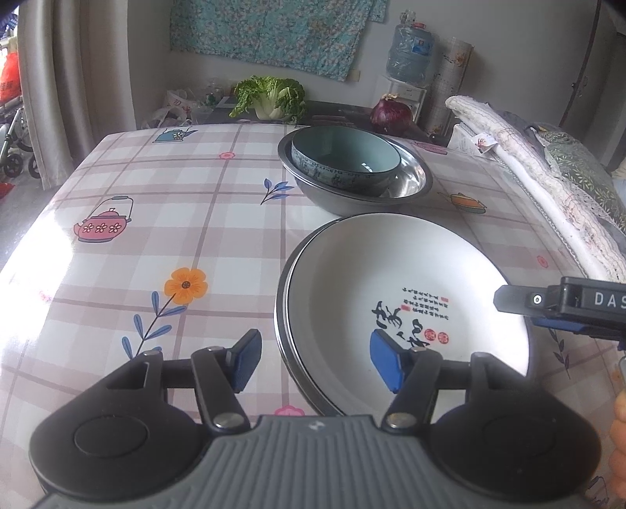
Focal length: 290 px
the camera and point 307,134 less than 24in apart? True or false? True.
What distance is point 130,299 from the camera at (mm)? The camera is 194mm from point 130,299.
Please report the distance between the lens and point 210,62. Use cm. Maybe 147.9cm.
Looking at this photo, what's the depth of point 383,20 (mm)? Roughly 1350mm.
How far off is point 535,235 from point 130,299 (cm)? Looks like 49.6cm.
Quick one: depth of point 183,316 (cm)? The camera is 19.4cm from point 183,316.
